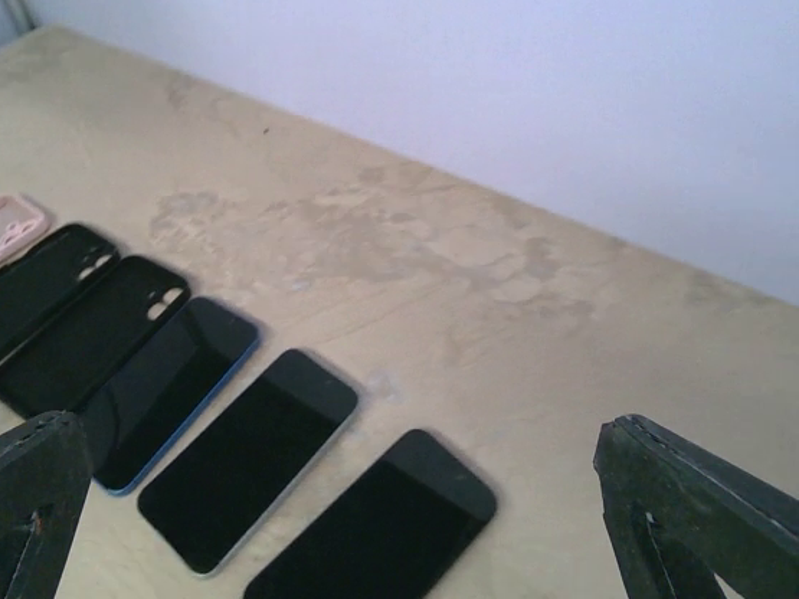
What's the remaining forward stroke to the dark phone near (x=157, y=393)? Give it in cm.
I'd say 23.5 cm.
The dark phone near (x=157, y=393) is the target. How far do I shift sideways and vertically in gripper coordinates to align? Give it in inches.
It's 5.1 in to the left and 7.5 in down.
